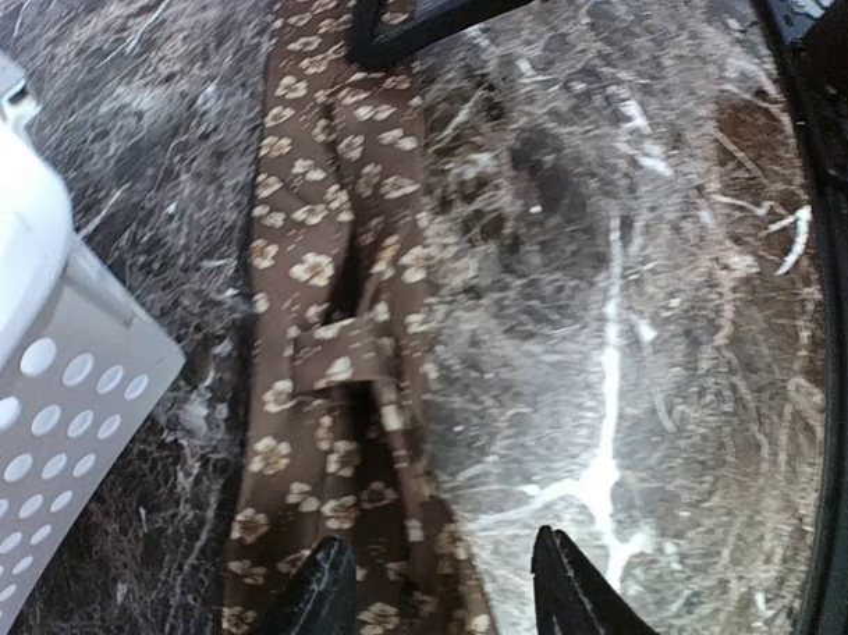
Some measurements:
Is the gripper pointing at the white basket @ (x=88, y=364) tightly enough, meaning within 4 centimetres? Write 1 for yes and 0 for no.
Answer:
0
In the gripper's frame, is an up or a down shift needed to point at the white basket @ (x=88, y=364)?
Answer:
up
